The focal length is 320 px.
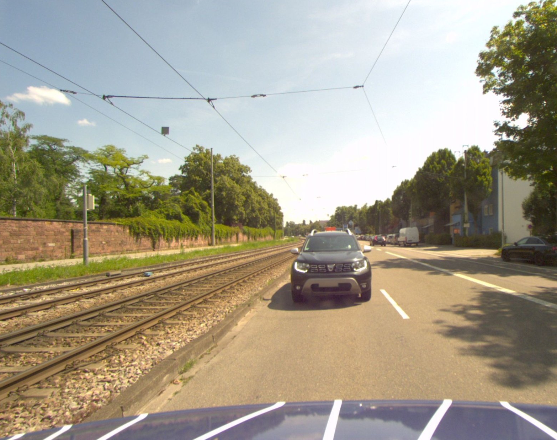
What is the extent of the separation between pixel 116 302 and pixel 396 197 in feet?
204

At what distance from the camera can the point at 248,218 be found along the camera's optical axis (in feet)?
224

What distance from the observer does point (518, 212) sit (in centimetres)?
3110

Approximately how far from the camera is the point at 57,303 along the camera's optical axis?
9.38 metres

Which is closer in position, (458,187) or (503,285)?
(503,285)

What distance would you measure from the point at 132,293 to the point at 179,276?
11.1 feet

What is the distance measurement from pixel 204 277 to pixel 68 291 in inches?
169

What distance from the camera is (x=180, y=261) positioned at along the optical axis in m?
19.1

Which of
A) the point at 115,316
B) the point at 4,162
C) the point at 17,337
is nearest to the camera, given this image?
the point at 17,337

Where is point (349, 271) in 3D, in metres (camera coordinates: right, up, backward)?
(1.56, -1.10, -6.70)

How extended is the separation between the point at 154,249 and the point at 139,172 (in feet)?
75.1

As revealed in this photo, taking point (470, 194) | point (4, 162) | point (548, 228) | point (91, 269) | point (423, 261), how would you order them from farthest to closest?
point (4, 162) > point (470, 194) > point (548, 228) > point (423, 261) > point (91, 269)

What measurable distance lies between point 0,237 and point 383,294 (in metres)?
16.7

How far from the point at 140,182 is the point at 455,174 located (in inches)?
1596

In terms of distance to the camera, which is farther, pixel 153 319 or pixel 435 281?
pixel 435 281

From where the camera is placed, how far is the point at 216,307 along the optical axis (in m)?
7.86

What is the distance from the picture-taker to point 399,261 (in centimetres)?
1714

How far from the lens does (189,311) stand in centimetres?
738

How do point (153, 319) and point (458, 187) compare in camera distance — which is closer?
point (153, 319)

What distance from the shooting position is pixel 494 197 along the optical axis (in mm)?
32602

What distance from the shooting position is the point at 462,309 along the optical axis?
616 cm

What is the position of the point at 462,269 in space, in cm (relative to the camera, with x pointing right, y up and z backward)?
(811, -214, -1280)

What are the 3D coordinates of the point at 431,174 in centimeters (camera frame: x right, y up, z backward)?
(2114, 631, -4151)
